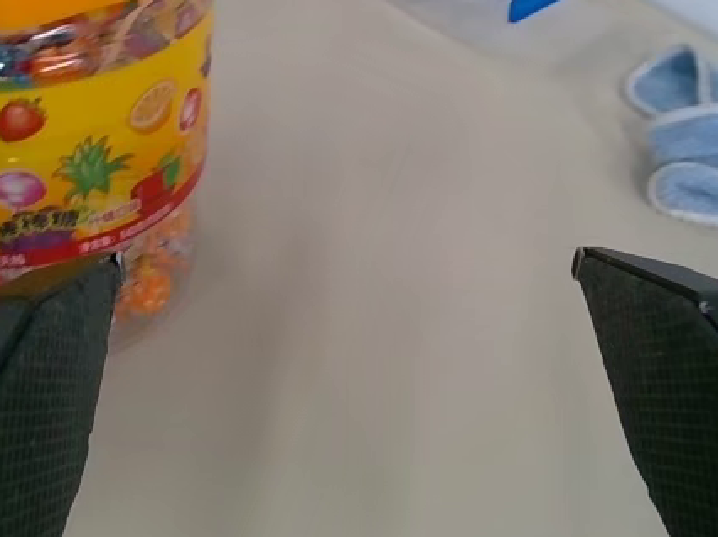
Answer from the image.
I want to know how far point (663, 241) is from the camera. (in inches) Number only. 15.4
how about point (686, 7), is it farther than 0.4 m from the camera yes
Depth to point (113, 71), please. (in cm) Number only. 17.5
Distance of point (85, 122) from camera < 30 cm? yes
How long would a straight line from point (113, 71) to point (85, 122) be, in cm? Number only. 1.7
